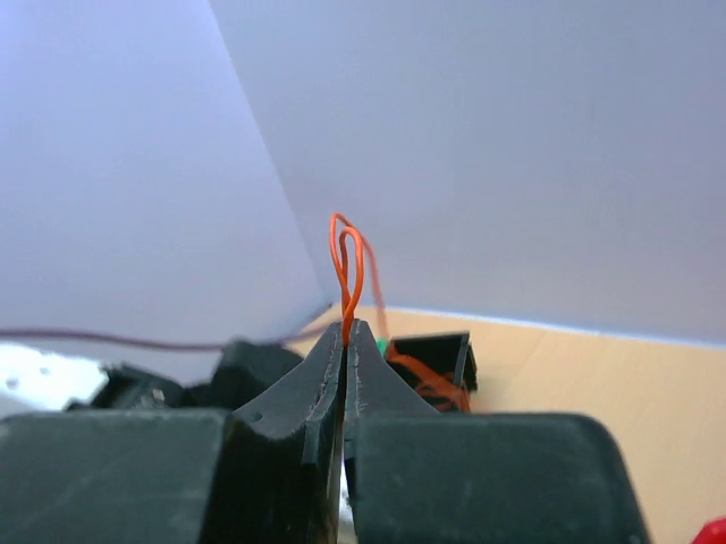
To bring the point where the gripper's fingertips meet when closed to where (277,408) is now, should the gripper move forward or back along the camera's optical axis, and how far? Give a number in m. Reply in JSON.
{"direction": "back", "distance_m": 0.070}

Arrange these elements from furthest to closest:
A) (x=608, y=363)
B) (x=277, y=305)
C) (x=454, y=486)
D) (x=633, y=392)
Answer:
(x=277, y=305)
(x=608, y=363)
(x=633, y=392)
(x=454, y=486)

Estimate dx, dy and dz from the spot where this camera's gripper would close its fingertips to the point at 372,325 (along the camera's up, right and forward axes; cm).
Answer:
(-8.5, 2.0, 76.7)

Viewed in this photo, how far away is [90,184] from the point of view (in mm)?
740

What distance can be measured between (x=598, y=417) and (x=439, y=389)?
20.6cm

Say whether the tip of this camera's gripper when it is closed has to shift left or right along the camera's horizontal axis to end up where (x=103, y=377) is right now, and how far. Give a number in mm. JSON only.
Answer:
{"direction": "left", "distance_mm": 182}

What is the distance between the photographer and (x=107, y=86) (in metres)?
0.751

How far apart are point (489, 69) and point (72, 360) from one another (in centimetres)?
57.5

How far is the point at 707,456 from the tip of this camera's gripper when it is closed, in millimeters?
474

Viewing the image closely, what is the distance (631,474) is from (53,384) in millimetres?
512

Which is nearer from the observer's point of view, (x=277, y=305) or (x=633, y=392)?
(x=633, y=392)

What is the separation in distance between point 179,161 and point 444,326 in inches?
23.11

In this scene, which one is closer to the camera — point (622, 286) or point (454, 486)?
point (454, 486)

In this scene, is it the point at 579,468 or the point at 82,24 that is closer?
the point at 579,468

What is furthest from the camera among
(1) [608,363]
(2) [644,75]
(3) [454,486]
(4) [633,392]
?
(1) [608,363]

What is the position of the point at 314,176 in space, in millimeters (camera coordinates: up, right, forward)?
(203, -103, 921)

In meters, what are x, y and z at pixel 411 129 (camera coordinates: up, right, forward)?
(0.233, 0.074, 0.718)

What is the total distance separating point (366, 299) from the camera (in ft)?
3.270

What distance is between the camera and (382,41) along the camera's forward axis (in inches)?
26.48

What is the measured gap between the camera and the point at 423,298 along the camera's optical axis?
883 mm

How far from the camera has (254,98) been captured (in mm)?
923

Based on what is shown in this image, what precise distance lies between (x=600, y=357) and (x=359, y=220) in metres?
0.493

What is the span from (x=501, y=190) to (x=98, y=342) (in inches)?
27.74

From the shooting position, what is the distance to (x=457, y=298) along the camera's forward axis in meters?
0.825

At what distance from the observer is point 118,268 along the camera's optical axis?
2.539 feet

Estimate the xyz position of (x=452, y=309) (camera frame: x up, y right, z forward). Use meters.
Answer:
(-0.066, 0.164, 0.850)

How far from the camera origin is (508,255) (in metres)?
0.714
